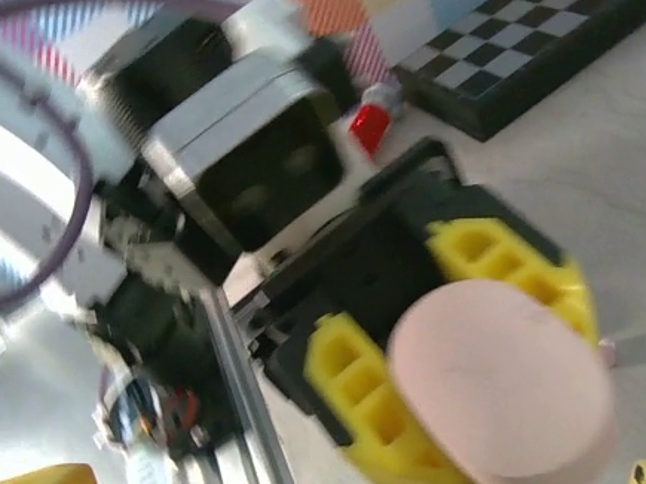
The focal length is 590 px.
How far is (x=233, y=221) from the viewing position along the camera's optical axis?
156 mm

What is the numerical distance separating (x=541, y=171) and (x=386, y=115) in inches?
8.27

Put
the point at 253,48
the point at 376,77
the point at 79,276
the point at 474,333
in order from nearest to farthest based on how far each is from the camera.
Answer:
the point at 474,333 → the point at 253,48 → the point at 79,276 → the point at 376,77

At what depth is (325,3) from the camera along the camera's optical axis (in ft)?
2.500

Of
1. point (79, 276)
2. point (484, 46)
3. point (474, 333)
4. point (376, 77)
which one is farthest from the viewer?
point (376, 77)

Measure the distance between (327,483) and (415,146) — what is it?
0.321 metres

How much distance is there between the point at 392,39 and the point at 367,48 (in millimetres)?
39

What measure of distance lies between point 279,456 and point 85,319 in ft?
0.635

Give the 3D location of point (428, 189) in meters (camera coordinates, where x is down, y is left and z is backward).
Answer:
(-0.017, -0.034, -0.187)

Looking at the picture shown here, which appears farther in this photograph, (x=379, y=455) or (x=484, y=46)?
(x=484, y=46)

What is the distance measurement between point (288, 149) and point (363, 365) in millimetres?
61

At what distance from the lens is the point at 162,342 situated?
51.8 cm

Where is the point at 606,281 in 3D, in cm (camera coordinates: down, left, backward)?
(3.1, -22.5, -45.0)

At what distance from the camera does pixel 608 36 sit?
63.8 centimetres

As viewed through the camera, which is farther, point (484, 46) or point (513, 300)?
point (484, 46)

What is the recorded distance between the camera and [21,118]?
0.997ft

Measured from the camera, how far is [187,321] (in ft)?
1.983

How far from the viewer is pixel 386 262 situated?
0.198m

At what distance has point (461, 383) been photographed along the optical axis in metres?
0.134

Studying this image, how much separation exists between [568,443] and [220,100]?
0.363 ft

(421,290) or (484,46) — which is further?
(484,46)

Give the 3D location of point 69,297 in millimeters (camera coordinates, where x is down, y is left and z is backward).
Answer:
(44, 197, -461)

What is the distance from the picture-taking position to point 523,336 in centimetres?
13.4
